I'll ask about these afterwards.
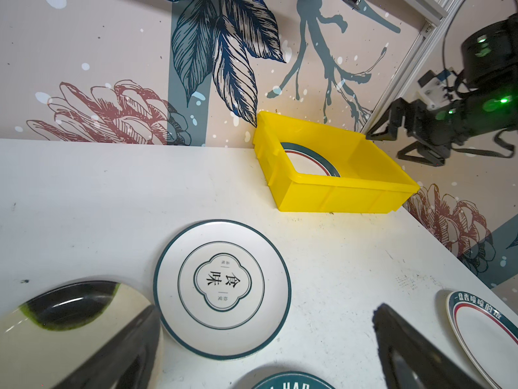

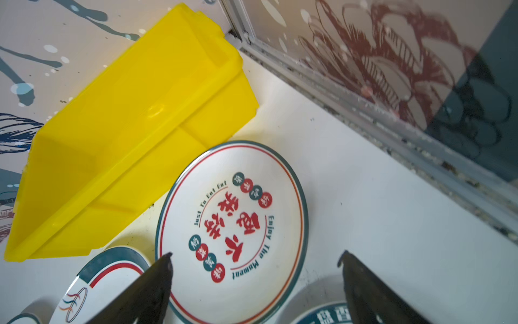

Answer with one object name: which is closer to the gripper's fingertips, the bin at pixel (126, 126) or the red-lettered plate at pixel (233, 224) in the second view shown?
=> the red-lettered plate
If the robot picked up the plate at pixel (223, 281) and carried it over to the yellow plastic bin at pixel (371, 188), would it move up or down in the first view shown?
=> up
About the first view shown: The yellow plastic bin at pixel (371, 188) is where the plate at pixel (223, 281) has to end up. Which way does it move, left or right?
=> right
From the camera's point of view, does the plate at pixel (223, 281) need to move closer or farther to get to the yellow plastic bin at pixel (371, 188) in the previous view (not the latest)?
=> farther
